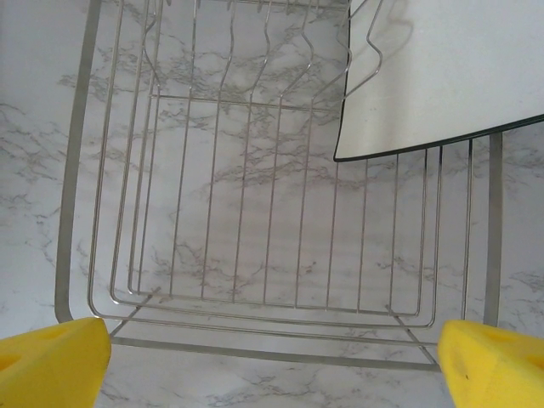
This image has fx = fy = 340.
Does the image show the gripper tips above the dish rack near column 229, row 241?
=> No.
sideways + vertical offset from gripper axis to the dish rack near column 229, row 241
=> The gripper should go 46 millimeters left and 106 millimeters down.
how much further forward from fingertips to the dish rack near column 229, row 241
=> Around 230 millimeters forward.
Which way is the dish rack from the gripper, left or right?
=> I'm going with left.
